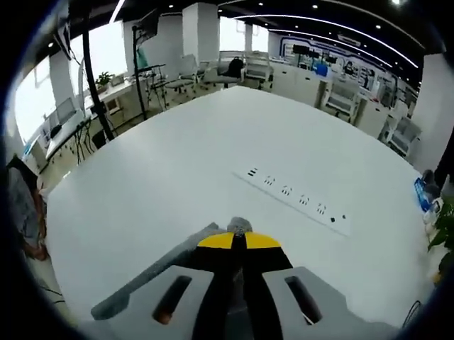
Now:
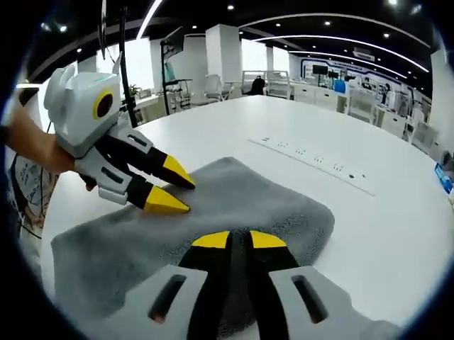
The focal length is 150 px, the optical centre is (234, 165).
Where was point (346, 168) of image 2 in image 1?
[328, 208]
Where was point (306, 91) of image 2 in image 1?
[286, 74]
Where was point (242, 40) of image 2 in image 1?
[221, 17]
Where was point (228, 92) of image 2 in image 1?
[203, 72]
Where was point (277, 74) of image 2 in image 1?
[255, 54]
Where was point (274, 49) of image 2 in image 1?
[254, 27]
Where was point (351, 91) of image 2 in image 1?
[334, 77]
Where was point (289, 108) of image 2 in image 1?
[272, 109]
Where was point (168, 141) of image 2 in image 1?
[147, 173]
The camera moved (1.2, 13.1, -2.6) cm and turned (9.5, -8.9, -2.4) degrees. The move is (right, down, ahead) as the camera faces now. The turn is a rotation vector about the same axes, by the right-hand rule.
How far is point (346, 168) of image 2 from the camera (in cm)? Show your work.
Same point in image 1: (328, 208)
Lens distortion: too large to triangulate
Depth by eye: about 23.3 cm
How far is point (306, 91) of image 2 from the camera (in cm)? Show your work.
Same point in image 1: (286, 74)
Lens distortion: too large to triangulate
Depth by eye: about 226.3 cm
